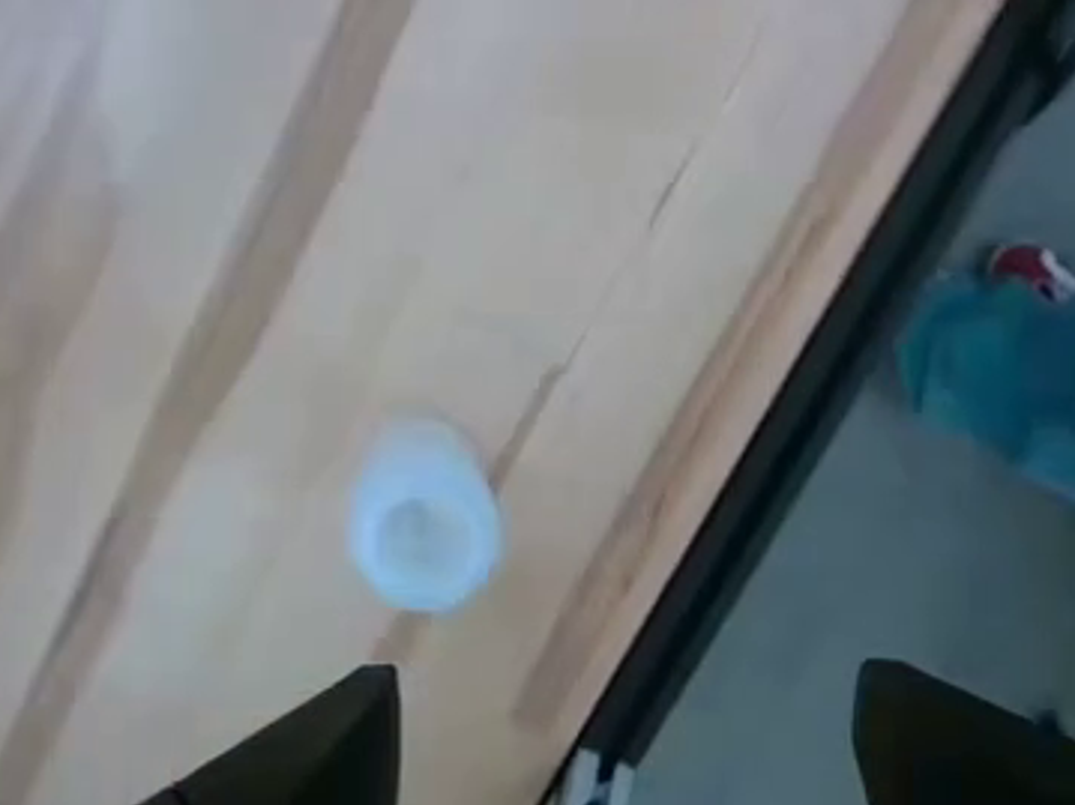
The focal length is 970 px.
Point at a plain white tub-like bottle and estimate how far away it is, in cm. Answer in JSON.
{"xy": [426, 525], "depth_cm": 26.3}
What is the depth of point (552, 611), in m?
0.278
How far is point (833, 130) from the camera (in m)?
0.249
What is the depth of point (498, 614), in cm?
27.6
